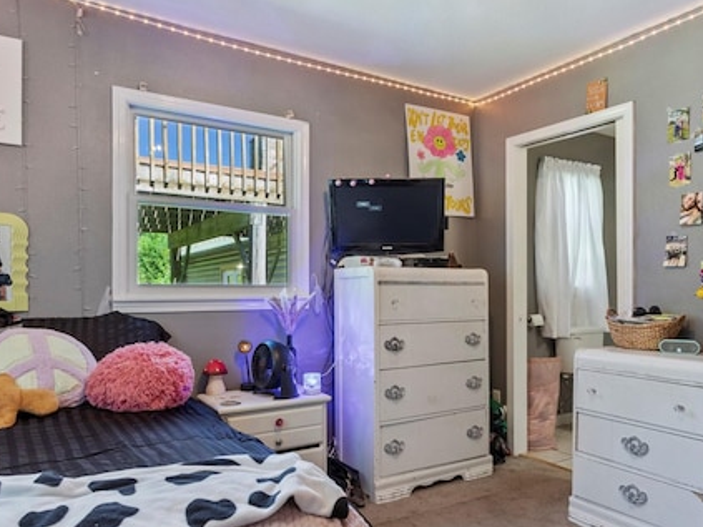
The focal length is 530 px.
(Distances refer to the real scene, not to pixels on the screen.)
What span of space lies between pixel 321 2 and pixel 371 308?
1.48 m

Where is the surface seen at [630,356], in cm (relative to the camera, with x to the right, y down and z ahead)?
(124, 41, 224)

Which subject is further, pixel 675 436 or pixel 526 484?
pixel 526 484

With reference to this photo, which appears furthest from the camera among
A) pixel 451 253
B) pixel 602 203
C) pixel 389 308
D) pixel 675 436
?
pixel 602 203

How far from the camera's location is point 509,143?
351cm

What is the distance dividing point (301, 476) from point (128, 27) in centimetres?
252

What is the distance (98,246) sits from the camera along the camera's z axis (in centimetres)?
268

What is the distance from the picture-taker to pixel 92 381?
87.1 inches

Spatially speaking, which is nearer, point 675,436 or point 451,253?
point 675,436

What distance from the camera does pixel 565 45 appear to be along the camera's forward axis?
2.94 meters

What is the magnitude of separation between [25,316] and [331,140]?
184 cm

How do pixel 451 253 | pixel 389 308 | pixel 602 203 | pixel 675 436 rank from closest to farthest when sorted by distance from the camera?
pixel 675 436 → pixel 389 308 → pixel 451 253 → pixel 602 203

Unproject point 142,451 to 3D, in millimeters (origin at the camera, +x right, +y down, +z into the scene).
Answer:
(-599, 546, 1580)

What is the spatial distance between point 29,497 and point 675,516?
2.20 m

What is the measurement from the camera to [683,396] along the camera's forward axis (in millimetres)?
1992

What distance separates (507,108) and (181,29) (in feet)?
6.67

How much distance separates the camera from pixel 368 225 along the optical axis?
316 centimetres

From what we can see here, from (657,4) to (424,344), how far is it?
6.64 ft

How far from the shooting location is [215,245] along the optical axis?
3.09 m

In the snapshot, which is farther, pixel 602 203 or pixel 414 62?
pixel 602 203

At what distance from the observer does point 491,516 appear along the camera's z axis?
2.46 metres

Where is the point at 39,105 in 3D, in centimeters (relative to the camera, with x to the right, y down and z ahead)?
(-140, -71, 260)

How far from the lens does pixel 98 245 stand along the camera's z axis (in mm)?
2685
